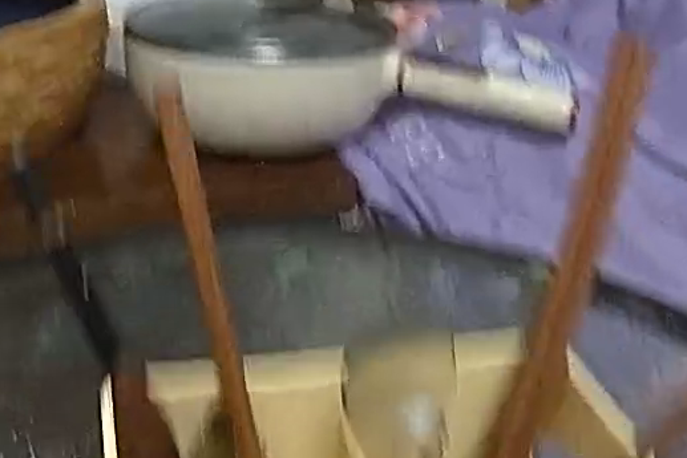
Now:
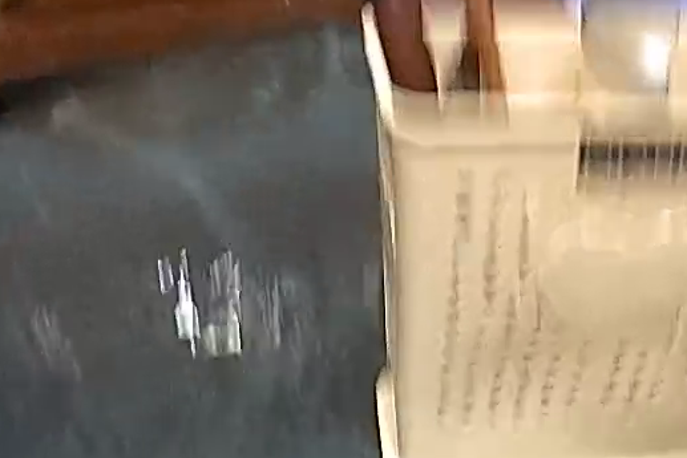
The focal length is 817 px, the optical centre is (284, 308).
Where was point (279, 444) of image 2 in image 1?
out of view
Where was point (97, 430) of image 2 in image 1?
out of view
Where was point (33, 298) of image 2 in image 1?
out of view
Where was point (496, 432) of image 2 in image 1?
out of view
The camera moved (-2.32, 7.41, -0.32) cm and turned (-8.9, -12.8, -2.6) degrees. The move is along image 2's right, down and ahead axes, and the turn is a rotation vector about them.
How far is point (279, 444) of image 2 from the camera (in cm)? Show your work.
Match in image 1: out of view, so can't triangulate
Depth by eye ≈ 31.4 cm
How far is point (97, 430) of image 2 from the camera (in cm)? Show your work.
Match in image 1: out of view, so can't triangulate
Depth by eye ≈ 32.3 cm
